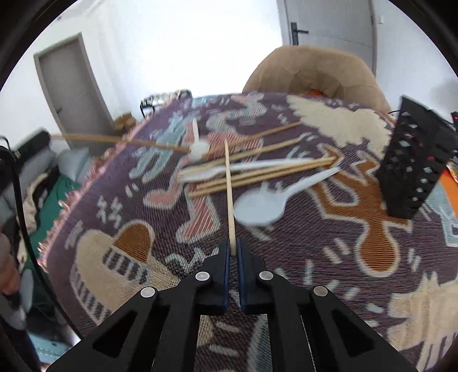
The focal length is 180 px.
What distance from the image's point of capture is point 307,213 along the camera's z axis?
168 millimetres

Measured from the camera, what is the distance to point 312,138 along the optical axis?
256mm

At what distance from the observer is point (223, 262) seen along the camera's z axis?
95 millimetres

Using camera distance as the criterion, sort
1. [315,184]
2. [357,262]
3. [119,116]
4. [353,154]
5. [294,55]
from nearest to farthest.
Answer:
[357,262] < [315,184] < [353,154] < [294,55] < [119,116]

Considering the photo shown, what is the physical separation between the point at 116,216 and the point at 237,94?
46.0 centimetres

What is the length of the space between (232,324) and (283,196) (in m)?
0.138

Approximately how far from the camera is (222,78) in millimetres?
1487

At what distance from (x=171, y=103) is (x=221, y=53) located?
129.6 centimetres

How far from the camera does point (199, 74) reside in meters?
1.495

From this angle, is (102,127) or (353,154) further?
(102,127)

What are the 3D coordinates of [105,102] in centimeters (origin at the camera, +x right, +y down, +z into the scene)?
(-189.3, -141.4, 186.8)

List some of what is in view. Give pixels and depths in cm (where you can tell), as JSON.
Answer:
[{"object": "spoon", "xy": [266, 206], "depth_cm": 18.3}, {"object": "patterned cloth", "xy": [358, 258], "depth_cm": 12.5}, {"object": "black holder", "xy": [415, 162]}, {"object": "chopstick", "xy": [229, 186]}]

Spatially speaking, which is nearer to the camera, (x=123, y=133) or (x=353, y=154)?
(x=353, y=154)

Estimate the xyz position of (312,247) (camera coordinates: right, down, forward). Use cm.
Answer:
(7.3, 4.5, 14.4)

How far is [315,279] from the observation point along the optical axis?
12.4cm

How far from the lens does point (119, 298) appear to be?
13.0 cm

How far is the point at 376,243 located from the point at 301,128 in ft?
0.740

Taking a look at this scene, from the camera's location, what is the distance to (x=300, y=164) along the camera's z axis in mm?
209
